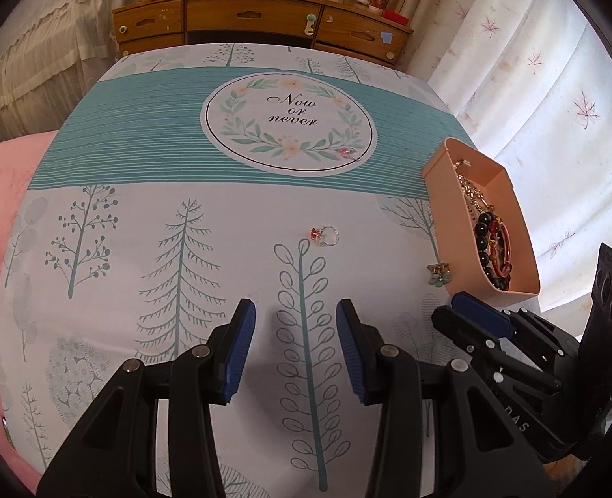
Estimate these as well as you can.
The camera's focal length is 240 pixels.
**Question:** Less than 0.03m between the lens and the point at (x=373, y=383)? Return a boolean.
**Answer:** False

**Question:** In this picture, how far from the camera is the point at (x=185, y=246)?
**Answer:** ~0.157m

